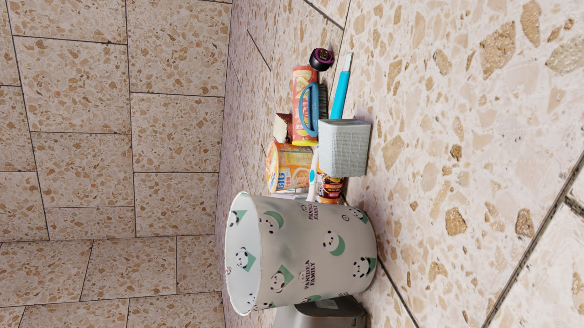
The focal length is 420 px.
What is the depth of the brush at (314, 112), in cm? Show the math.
Opposite edges: (313, 81), (313, 137)
Actual span across the view ≈ 14.4 cm
Apparent span = 137 - 81 = 56 px
Depth = focal length × actual span / apparent span = 420 × 14.4 / 56 = 108.0 cm
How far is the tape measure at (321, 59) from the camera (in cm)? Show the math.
Opposite edges: (309, 59), (334, 59)
Actual span across the view ≈ 6.3 cm
Apparent span = 334 - 309 = 25 px
Depth = focal length × actual span / apparent span = 420 × 6.3 / 25 = 105.8 cm
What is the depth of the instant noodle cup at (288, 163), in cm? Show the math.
Opposite edges: (274, 139), (274, 192)
Actual span across the view ≈ 15.1 cm
Apparent span = 192 - 139 = 53 px
Depth = focal length × actual span / apparent span = 420 × 15.1 / 53 = 119.7 cm
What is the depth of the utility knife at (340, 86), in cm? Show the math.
Opposite edges: (350, 52), (335, 119)
Actual span across the view ≈ 15.8 cm
Apparent span = √((350 - 335)² + (119 - 52)²) = 69 px
Depth = focal length × actual span / apparent span = 420 × 15.8 / 69 = 96.2 cm
